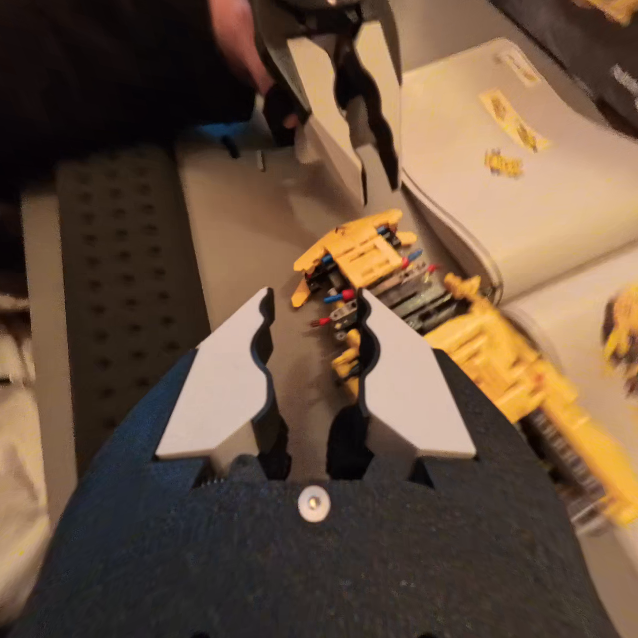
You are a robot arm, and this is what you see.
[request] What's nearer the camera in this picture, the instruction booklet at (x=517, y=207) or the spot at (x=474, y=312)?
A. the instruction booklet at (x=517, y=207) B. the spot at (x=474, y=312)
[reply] B.
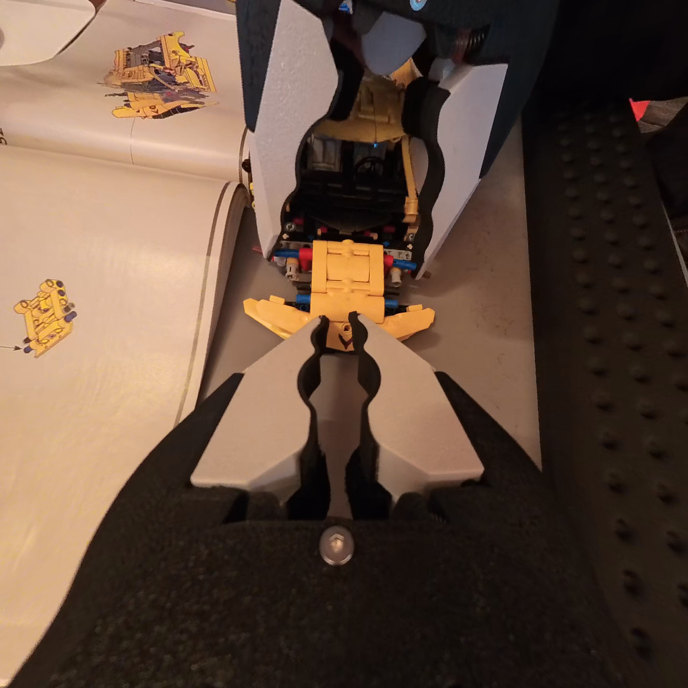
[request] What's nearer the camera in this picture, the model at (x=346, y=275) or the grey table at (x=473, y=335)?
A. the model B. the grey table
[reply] A.
